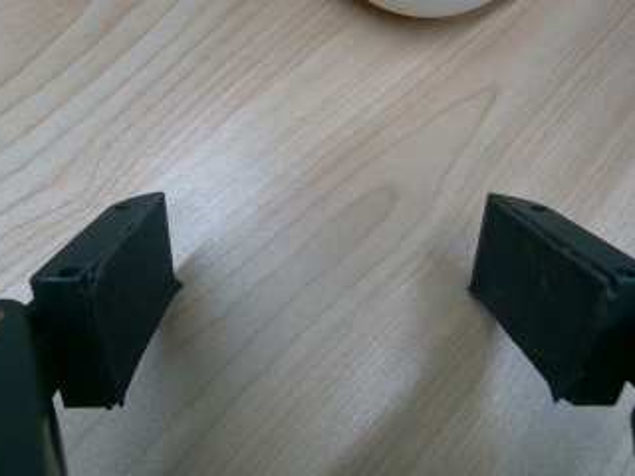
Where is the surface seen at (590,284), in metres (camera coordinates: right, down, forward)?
(0.043, 0.007, 0.070)

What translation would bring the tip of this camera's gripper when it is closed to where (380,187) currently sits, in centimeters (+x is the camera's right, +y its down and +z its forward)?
(1.8, -1.0, 1.4)

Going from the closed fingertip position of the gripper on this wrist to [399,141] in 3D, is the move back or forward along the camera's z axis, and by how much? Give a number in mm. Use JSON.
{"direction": "forward", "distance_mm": 21}

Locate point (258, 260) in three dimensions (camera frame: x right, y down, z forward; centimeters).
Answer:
(-1.5, 0.6, 11.1)

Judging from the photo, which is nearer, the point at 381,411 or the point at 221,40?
the point at 381,411

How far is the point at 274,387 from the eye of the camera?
0.325 ft

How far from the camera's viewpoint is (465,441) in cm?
9.7

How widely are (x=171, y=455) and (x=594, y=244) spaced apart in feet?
0.31

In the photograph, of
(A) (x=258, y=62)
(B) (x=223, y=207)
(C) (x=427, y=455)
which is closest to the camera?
(C) (x=427, y=455)

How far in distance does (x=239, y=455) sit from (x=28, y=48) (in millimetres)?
140

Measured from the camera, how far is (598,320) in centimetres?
7.0

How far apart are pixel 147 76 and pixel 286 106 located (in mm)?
45

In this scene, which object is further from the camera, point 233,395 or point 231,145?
point 231,145

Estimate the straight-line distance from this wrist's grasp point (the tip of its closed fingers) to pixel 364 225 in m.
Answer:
0.02

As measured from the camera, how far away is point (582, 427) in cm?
10.0

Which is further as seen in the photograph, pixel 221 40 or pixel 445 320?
pixel 221 40

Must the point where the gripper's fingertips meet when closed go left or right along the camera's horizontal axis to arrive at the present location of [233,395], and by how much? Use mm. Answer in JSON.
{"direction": "left", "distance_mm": 19}

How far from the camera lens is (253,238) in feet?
0.37

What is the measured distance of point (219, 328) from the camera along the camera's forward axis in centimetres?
10.4

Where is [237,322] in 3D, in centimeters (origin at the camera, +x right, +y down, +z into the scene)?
(-2.0, 2.1, 10.4)

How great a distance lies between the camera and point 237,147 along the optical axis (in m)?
0.12

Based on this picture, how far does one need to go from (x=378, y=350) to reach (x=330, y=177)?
0.161 feet

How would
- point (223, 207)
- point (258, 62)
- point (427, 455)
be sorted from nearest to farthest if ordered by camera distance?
point (427, 455), point (223, 207), point (258, 62)

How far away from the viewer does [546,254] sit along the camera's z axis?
0.260 ft

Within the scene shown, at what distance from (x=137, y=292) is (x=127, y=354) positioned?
1.1 centimetres

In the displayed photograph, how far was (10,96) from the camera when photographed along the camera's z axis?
0.13 meters

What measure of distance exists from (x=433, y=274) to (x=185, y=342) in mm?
64
